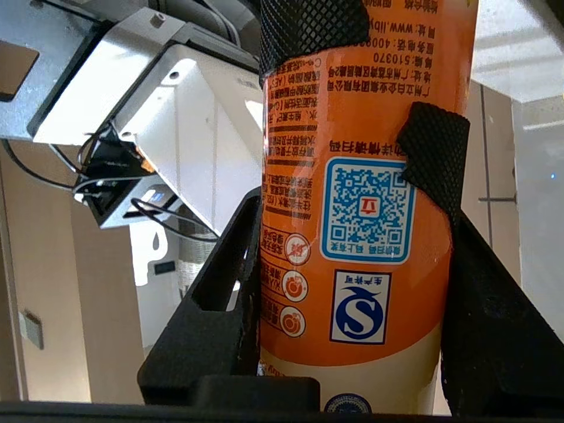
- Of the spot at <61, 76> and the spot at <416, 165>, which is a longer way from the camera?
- the spot at <61, 76>
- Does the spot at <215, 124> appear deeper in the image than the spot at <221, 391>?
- yes
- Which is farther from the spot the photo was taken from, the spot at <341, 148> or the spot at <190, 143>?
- the spot at <190, 143>
